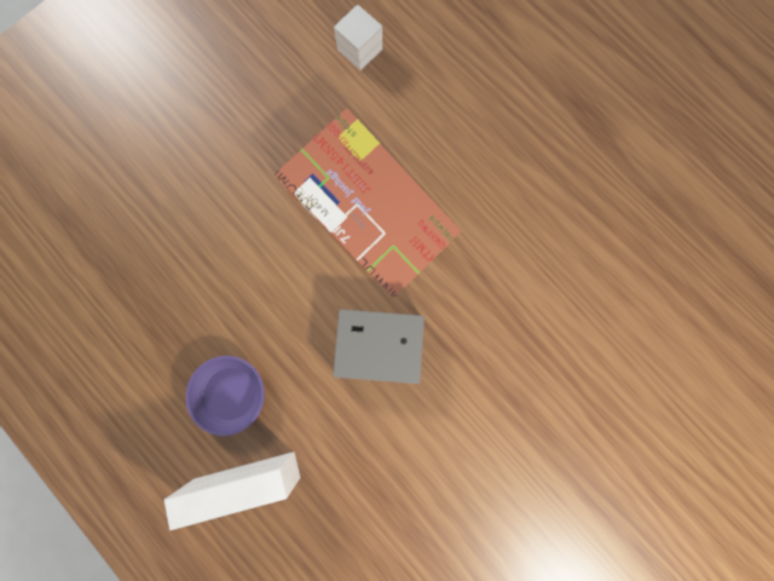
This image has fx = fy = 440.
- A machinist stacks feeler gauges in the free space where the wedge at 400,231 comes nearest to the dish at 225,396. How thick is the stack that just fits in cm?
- roughly 13.3 cm
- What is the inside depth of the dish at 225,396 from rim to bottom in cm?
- roughly 1.2 cm
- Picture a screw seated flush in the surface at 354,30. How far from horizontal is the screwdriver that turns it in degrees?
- roughly 90°
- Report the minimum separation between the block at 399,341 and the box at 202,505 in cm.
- roughly 7.7 cm
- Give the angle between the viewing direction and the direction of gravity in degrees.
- roughly 7°
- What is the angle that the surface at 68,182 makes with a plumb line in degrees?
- roughly 90°
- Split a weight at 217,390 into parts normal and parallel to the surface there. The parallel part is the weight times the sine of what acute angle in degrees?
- roughly 0°
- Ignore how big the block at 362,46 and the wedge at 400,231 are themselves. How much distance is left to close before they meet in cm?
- roughly 5.7 cm
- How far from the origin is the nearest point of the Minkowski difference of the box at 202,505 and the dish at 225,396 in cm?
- roughly 3.0 cm
